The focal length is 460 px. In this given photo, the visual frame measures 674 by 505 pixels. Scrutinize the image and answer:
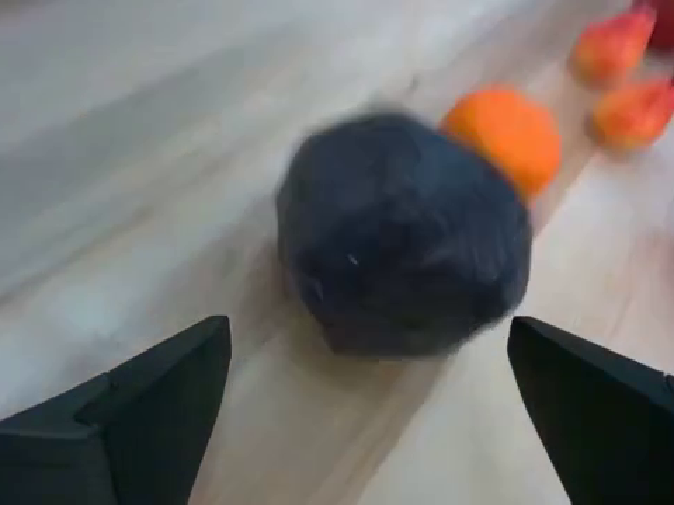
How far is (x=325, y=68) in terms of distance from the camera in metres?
0.180

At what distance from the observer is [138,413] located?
64 millimetres

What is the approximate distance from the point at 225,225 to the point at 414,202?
6.8 centimetres

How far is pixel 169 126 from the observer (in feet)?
0.479

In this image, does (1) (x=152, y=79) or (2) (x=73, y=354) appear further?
(1) (x=152, y=79)

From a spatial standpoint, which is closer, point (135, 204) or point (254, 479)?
point (254, 479)

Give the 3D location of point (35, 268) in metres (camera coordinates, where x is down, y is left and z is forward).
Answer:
(0.004, 0.077, 0.115)

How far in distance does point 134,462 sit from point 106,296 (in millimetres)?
65

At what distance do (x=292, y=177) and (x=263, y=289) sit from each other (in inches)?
1.57

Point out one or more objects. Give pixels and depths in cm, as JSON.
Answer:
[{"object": "dark purple plum", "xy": [403, 230], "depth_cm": 9.0}]

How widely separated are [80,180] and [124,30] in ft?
0.208

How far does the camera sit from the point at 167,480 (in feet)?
0.243

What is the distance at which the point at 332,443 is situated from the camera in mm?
119

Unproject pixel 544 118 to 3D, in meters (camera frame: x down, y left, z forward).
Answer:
(-0.048, -0.073, 0.161)

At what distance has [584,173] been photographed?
204mm

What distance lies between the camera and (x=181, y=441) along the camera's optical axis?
79 mm

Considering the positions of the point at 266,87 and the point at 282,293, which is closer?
the point at 282,293

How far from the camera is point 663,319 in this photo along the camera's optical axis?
17.9 cm
